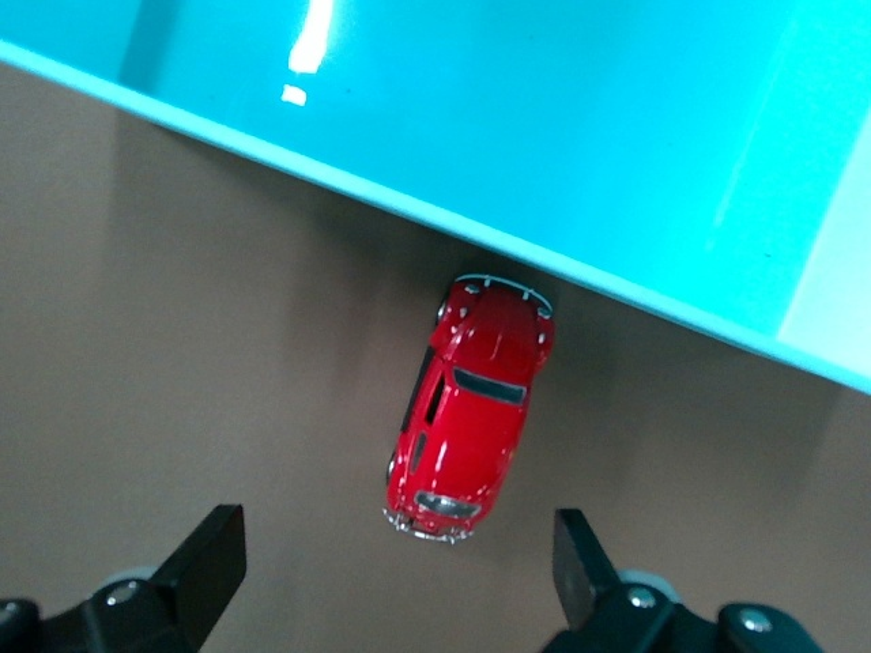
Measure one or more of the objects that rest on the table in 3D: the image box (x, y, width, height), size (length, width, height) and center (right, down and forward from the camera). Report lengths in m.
- red toy car: [384, 275, 170, 269], [0.114, 0.046, 0.030], [0.012, 0.035, 0.219] m

